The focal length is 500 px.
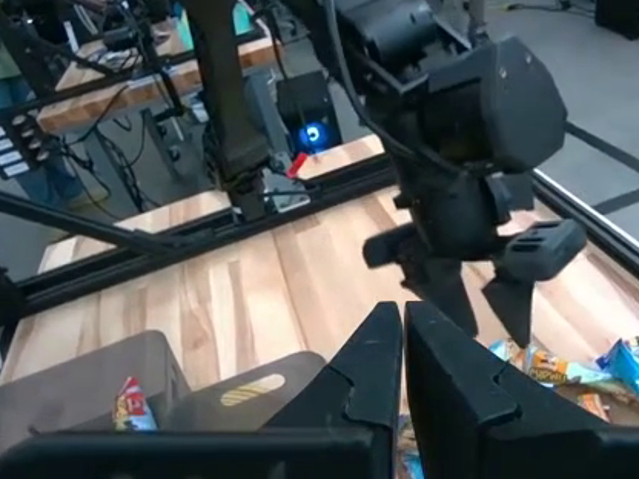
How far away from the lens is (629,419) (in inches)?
15.22

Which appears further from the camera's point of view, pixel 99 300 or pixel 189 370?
pixel 99 300

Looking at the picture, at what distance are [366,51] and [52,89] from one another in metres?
1.690

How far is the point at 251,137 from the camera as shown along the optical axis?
0.673 metres

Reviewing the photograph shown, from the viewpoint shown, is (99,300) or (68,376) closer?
(68,376)

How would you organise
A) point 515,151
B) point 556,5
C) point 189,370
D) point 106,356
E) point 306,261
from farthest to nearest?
point 556,5 → point 306,261 → point 189,370 → point 106,356 → point 515,151

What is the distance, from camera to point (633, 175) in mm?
1961

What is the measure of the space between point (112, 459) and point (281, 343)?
1.782 ft

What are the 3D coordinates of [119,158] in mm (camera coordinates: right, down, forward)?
(-691, -280, 1801)

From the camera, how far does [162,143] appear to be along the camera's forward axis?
9.264 ft

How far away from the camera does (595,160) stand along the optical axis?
211.8cm

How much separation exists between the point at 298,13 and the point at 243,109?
0.905 ft

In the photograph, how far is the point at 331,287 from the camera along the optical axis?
2.031 ft

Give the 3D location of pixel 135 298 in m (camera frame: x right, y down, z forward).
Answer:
(-0.250, 0.081, 0.708)

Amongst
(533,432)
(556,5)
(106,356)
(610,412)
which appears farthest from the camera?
(556,5)

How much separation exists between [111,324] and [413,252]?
44.7 centimetres

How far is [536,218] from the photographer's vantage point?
61.2 cm

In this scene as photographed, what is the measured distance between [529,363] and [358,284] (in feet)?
0.760

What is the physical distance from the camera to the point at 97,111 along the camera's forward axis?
1601 millimetres

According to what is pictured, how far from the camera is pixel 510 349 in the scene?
1.535 ft

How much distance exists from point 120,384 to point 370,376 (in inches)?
20.68

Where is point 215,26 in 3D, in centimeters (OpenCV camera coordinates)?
(-10.7, -22.2, 53.4)

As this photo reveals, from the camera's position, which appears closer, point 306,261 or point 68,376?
point 68,376
